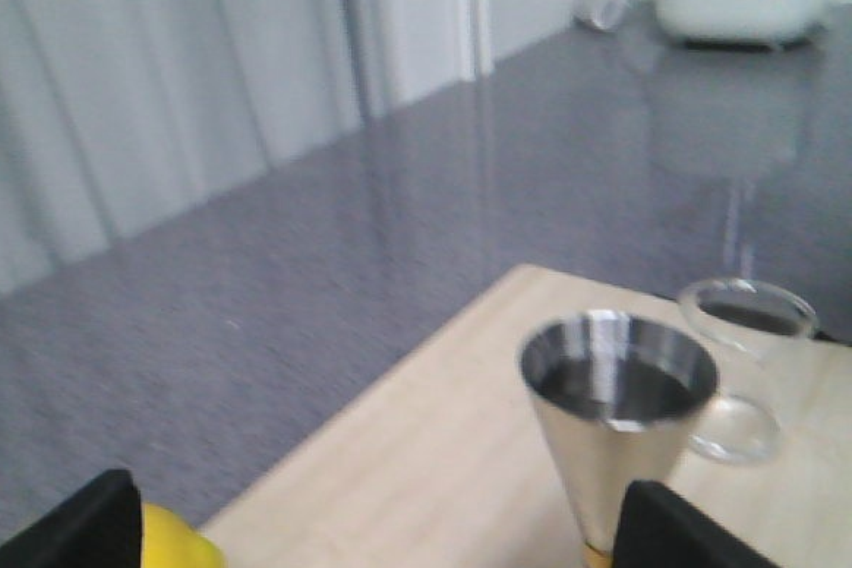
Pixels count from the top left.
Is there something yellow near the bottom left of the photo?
Yes, there is.
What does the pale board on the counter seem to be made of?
It seems to be made of light-coloured wood.
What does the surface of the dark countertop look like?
It is glossy, with a fine speckled pattern.
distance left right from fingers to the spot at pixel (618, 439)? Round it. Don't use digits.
right: two inches
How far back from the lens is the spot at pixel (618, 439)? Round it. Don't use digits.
seven inches
